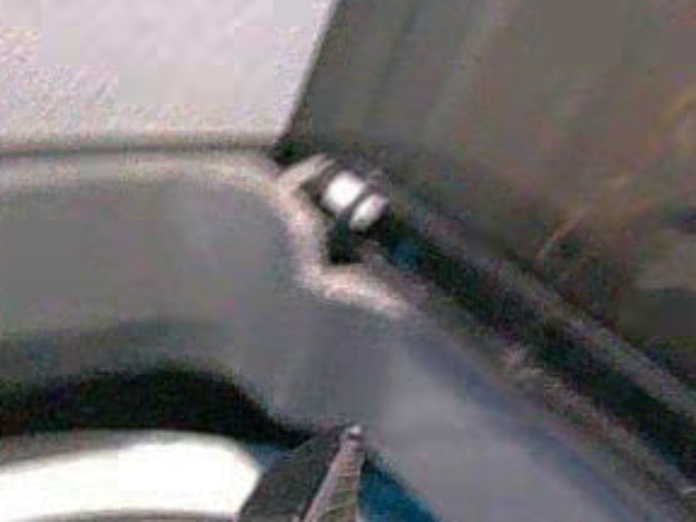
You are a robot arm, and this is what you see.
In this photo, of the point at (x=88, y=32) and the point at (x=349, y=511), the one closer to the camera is the point at (x=349, y=511).
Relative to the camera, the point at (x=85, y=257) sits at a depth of 38.0 cm.
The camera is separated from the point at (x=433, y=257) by 36.3 cm.
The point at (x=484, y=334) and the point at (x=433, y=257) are 3.9 cm apart.
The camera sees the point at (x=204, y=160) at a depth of 40.7 cm.
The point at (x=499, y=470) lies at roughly 31.3 cm from the camera.
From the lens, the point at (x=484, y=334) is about 33.9 cm away.
